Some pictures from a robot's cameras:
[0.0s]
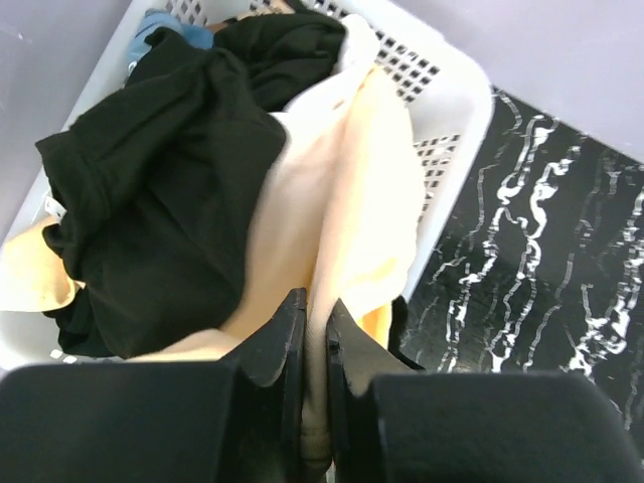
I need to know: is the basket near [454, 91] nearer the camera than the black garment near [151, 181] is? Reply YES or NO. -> NO
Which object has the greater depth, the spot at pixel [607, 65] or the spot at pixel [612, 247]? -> From the camera's viewpoint, the farther of the spot at pixel [607, 65] and the spot at pixel [612, 247] is the spot at pixel [612, 247].
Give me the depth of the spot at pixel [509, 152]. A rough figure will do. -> The distance between the lens and the spot at pixel [509, 152] is 42cm.
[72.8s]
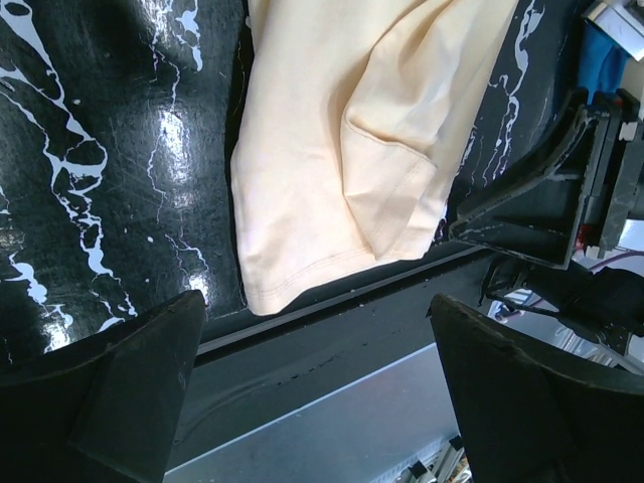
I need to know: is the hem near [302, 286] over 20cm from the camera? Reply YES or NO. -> YES
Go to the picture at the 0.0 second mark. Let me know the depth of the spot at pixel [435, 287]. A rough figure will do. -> As far as I can tell, the spot at pixel [435, 287] is 41cm from the camera.
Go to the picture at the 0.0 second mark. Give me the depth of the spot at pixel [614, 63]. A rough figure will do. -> The camera is separated from the spot at pixel [614, 63] by 32cm.
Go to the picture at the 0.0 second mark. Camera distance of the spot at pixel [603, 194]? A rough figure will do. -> The camera sees the spot at pixel [603, 194] at a depth of 44cm.
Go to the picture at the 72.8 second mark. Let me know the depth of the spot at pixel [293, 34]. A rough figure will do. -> From the lens, the spot at pixel [293, 34] is about 19cm away.
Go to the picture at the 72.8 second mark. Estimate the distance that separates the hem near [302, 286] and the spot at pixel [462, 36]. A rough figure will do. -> The actual distance between the hem near [302, 286] and the spot at pixel [462, 36] is close to 20cm.
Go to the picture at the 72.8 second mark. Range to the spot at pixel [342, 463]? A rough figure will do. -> The spot at pixel [342, 463] has a depth from the camera of 57cm.
